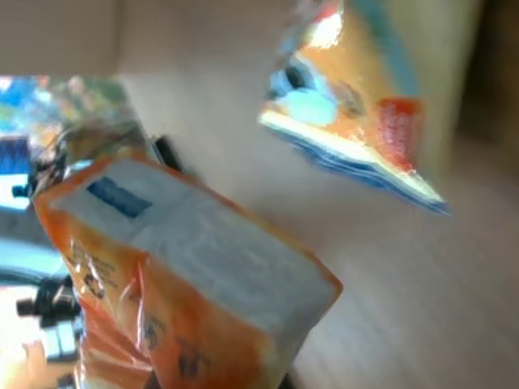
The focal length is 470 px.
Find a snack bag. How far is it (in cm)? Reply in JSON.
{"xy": [353, 102], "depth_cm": 19.4}
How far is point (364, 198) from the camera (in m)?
0.28
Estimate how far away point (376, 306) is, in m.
0.29
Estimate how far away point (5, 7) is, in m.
0.82
